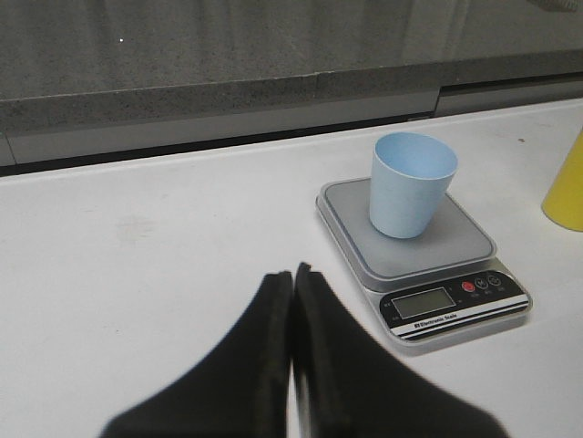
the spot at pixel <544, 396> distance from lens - 0.36 m
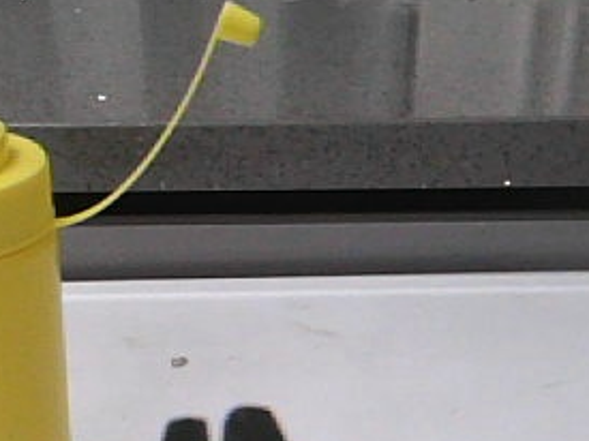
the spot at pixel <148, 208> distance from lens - 0.61 m
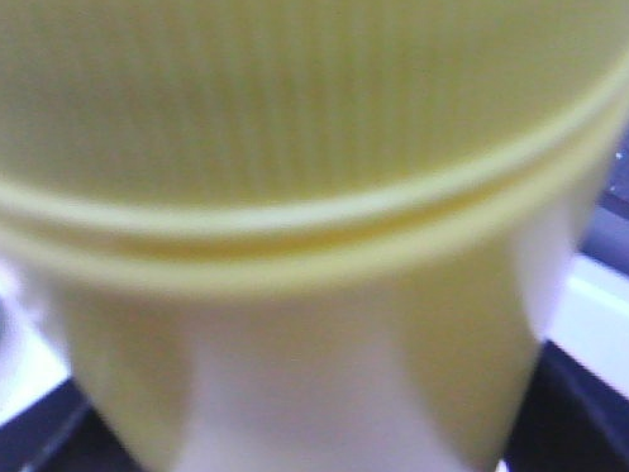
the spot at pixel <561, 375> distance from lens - 0.06 m
